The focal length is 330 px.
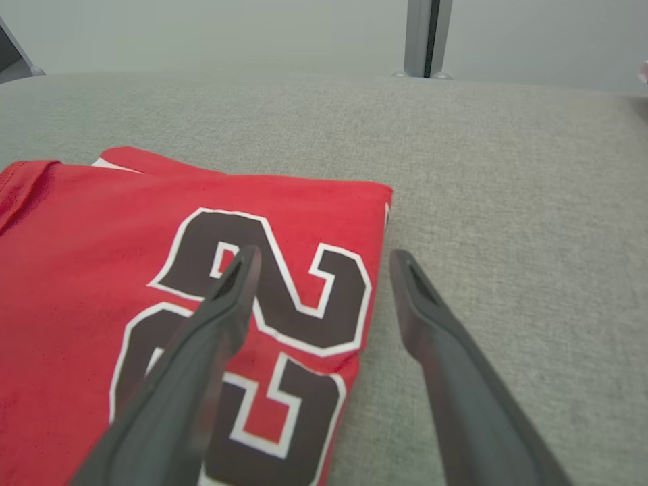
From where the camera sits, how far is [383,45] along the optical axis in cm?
55.0

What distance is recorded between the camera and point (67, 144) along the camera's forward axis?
27.1cm

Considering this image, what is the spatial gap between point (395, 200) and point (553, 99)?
19.0 centimetres

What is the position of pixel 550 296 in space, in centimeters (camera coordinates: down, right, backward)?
(2.3, 9.7, -13.9)

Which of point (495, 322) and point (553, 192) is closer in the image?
point (495, 322)

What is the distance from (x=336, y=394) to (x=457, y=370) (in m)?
0.047

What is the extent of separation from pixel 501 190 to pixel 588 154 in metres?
0.072

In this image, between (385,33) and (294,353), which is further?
(385,33)

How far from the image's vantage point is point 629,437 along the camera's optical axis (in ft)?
0.348

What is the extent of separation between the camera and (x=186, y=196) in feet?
0.514

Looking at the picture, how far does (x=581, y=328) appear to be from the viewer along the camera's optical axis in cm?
12.9

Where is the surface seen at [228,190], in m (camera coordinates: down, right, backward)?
(-0.025, -0.045, -0.156)

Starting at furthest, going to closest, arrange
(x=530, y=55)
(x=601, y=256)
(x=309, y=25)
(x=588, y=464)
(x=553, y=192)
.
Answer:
1. (x=309, y=25)
2. (x=530, y=55)
3. (x=553, y=192)
4. (x=601, y=256)
5. (x=588, y=464)

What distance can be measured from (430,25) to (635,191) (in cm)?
47.1

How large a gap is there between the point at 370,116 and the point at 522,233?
14.4cm

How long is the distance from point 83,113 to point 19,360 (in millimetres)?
285

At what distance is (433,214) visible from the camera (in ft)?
0.576

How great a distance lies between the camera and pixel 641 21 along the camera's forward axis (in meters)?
0.415

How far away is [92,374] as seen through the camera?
11.2cm

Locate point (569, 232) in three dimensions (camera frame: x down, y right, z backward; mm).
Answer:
(-5, 121, -160)

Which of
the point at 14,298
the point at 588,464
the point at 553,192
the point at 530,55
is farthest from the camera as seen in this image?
the point at 530,55

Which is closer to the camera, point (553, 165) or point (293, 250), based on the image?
point (293, 250)

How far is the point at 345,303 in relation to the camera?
4.65 inches
